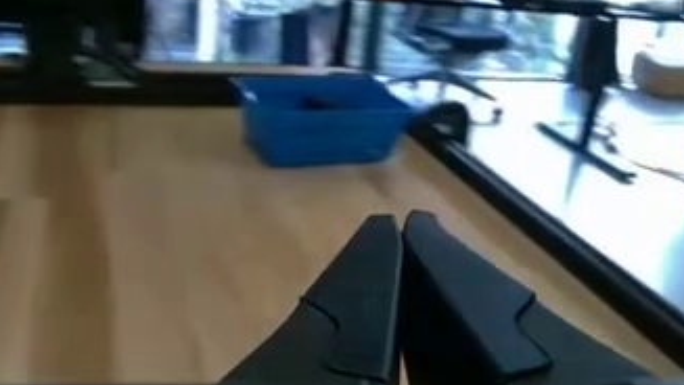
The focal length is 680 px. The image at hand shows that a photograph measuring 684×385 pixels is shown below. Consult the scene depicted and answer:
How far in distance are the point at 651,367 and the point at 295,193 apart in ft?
0.962

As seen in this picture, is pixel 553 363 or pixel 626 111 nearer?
pixel 553 363

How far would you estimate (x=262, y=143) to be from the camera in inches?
24.85

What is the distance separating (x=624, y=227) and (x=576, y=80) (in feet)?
5.033

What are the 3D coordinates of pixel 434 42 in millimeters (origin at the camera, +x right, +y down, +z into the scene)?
(508, -830, 3705)

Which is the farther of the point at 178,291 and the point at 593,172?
the point at 593,172

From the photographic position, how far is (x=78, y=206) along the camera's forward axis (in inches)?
20.05

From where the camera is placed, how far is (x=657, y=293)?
46.4 cm

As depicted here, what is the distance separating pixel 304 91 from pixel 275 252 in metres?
0.267

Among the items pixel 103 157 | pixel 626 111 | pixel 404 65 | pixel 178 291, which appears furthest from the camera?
pixel 626 111

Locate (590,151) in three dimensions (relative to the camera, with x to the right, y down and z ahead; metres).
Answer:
(1.246, -0.209, 3.404)

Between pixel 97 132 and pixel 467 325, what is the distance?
62.9 cm

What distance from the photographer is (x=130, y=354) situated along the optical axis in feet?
1.207

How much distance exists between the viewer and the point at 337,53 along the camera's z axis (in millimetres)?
2917

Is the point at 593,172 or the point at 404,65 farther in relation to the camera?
the point at 404,65

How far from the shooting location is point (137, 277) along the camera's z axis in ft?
1.429

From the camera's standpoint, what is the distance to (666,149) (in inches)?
139.46

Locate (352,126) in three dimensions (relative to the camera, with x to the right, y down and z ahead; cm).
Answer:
(1.0, -6.2, 62.9)

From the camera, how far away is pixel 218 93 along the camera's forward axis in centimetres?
76.2

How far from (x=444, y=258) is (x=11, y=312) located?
365mm

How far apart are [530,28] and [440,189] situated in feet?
11.588

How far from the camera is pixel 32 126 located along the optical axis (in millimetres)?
640

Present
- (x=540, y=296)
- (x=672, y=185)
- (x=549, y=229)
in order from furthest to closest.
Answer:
(x=672, y=185) > (x=549, y=229) > (x=540, y=296)
